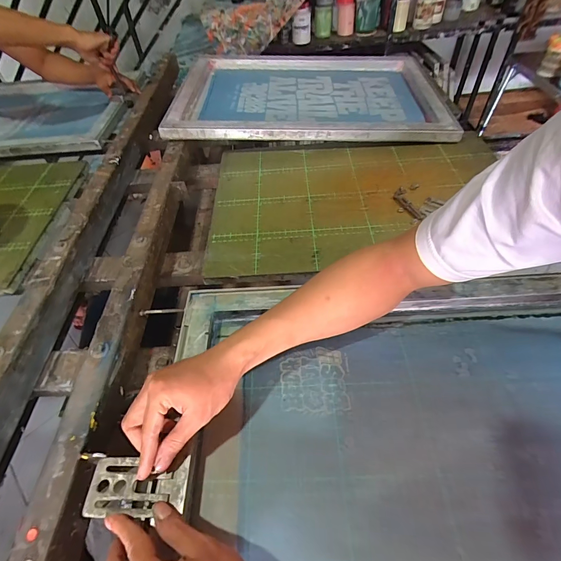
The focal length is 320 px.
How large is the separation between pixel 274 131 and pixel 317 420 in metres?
0.606

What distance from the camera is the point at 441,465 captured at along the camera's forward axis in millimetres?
346

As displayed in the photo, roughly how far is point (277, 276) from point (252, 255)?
6.1 centimetres

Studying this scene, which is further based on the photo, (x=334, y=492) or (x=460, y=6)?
(x=460, y=6)

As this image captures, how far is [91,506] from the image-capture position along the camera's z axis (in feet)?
1.034

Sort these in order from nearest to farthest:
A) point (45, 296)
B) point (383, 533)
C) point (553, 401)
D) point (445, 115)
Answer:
point (383, 533) < point (553, 401) < point (45, 296) < point (445, 115)

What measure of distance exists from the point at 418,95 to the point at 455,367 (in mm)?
748

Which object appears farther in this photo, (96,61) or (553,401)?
(96,61)

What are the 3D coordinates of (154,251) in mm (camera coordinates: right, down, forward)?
(-213, -50, 546)

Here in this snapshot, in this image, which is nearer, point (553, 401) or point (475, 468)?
point (475, 468)

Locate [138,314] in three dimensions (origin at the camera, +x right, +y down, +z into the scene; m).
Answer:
(-0.211, 0.050, 0.477)

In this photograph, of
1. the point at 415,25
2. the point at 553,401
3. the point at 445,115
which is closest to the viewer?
the point at 553,401

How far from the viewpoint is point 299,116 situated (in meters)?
0.789

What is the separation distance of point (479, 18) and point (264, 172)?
1930 mm

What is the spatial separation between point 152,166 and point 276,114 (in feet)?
4.772

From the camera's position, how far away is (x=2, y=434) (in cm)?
39.7

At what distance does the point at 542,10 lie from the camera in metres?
1.553

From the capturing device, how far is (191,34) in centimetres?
203.8

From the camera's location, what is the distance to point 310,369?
42.3 centimetres

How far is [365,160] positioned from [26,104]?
3.432 feet

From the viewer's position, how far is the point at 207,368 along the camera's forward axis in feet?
1.113

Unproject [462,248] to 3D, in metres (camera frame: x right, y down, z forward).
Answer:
(0.181, -0.032, 0.319)

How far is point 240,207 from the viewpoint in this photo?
0.647 metres
